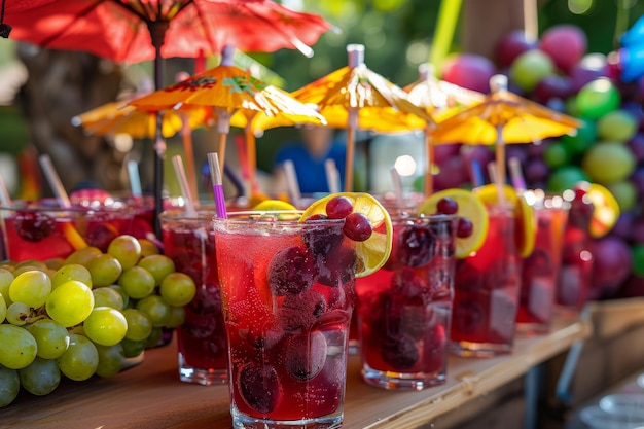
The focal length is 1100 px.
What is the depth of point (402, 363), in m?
0.724
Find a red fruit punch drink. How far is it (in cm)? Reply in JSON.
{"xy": [409, 306], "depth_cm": 71.5}
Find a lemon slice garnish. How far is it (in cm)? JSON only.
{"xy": [379, 225], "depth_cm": 64.8}
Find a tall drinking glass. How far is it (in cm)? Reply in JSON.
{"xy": [207, 298], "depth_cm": 71.6}
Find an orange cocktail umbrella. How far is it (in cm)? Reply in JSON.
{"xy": [223, 96], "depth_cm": 71.3}
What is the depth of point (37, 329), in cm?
64.3
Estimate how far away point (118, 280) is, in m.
0.716
